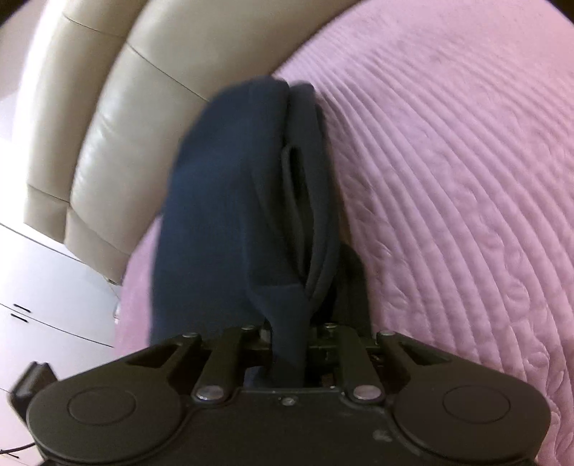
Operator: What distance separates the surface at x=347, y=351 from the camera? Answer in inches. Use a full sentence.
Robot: The camera is separated from the surface at x=347, y=351 by 2.8 inches.
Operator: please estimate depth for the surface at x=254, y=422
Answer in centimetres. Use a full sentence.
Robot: Along the camera's viewing axis, the surface at x=254, y=422 is 4.4 centimetres out.
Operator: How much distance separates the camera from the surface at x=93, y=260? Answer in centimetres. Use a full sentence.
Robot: Looking through the camera, the surface at x=93, y=260 is about 80.5 centimetres away.
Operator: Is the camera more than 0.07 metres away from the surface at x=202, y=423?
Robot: No
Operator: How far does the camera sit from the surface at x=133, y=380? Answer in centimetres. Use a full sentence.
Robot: The depth of the surface at x=133, y=380 is 5.3 centimetres.
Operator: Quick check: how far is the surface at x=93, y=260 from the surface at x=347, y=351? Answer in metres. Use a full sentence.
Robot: The real-world distance between the surface at x=93, y=260 and the surface at x=347, y=351 is approximately 1.068 metres.
